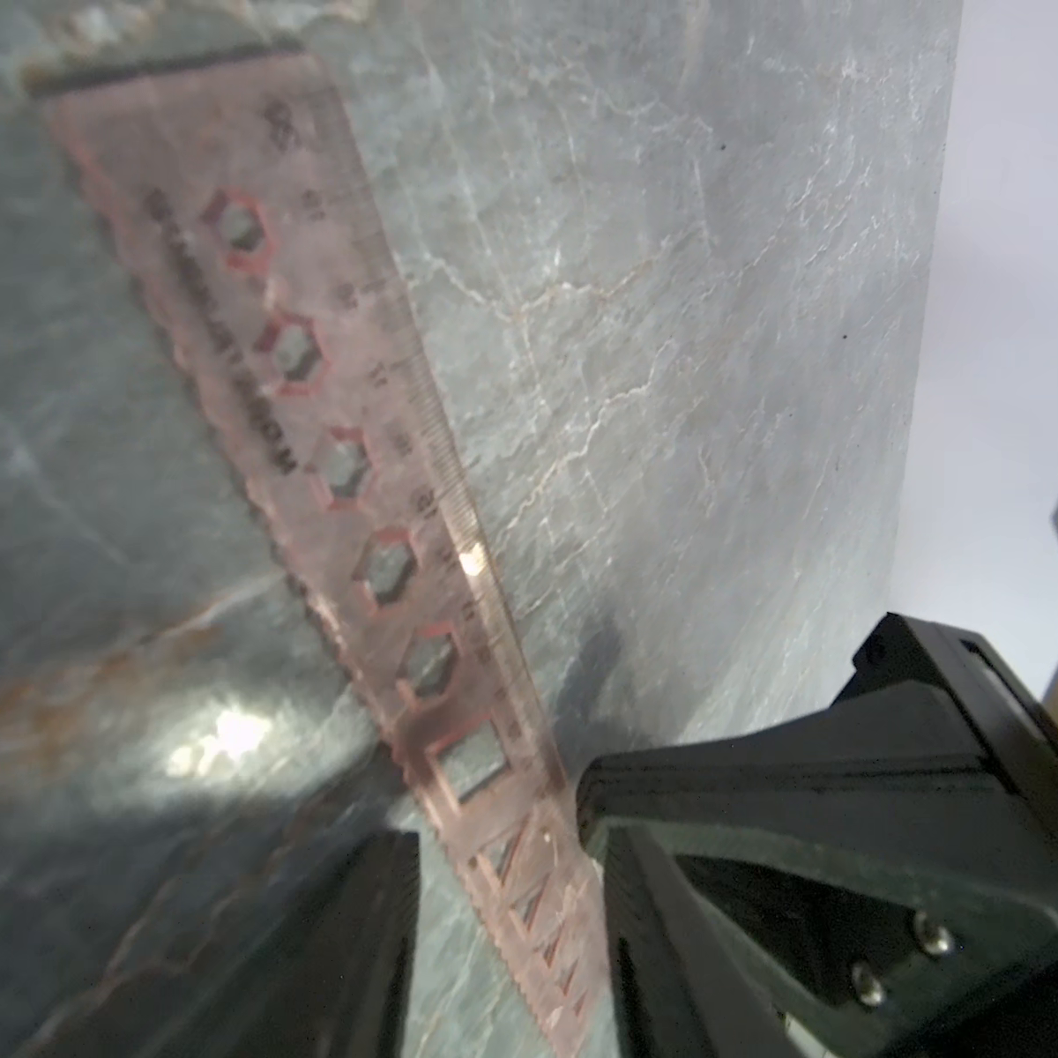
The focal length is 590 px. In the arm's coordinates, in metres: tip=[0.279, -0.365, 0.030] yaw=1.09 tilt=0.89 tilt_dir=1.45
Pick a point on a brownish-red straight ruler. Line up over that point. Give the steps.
Brownish-red straight ruler: pixel (225, 182)
Going straight down, the gripper lands at: (437, 818)
Error right in the image: about -0.030 m
Error up in the image: about 0.089 m
Image right, in the arm's axes = (cos(yaw), sin(yaw)) = (cos(1.09), sin(1.09)) = (0.462, 0.887)
Image up, in the arm's axes = (-sin(yaw), cos(yaw)) = (-0.887, 0.462)
Move = error right * image right + error up * image up = -0.030 * (0.462, 0.887) + 0.089 * (-0.887, 0.462) = (-0.093, 0.015) m
Target = tip + move = (0.279, -0.365) + (-0.093, 0.015) = (0.186, -0.350) m
Distance to move = sqrt((-0.093)^2 + 0.015^2) = 0.094 m
Already lined up (within 0.02 m)? 0.094 >= 0.02, so no
